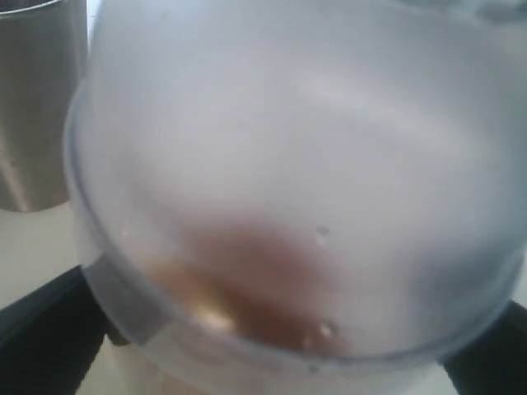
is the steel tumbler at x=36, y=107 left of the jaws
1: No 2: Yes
2

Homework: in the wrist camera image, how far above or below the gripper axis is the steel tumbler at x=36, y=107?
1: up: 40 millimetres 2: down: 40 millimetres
1

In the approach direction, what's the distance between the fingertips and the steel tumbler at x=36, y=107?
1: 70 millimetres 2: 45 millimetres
1

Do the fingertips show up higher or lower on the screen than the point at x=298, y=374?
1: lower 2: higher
2

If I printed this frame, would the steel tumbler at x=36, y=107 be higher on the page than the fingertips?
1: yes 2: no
1

